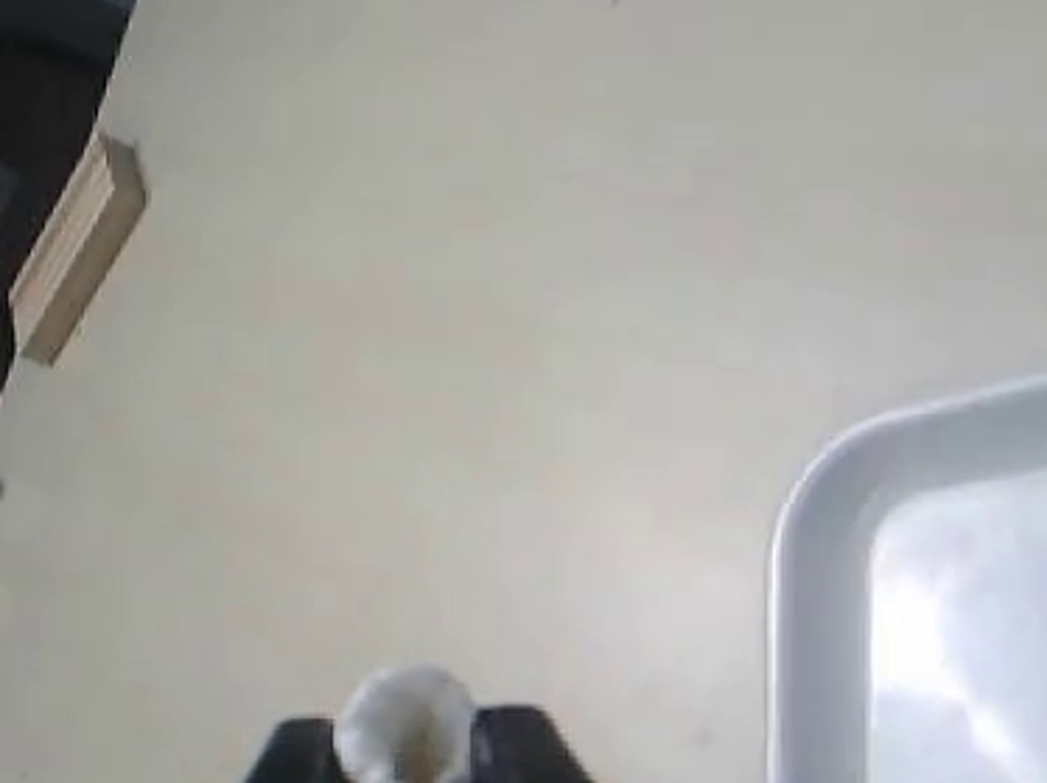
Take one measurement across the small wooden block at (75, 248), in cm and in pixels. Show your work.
Actual span: about 12.0 cm
Opposite edges: (20, 351), (129, 149)
Apparent span = sqrt((129 - 20)^2 + (351 - 149)^2) = 230 px
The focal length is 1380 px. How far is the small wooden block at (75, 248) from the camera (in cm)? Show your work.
Distance = focal length * actual span / apparent span = 1380 * 12.0 / 230 = 72.0 cm
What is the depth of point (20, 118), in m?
1.727
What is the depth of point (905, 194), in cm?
30.6
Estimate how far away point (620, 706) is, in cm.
33.5
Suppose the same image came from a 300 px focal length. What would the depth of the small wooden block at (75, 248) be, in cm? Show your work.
Distance = focal length * actual span / apparent span = 300 * 12.0 / 230 = 15.7 cm
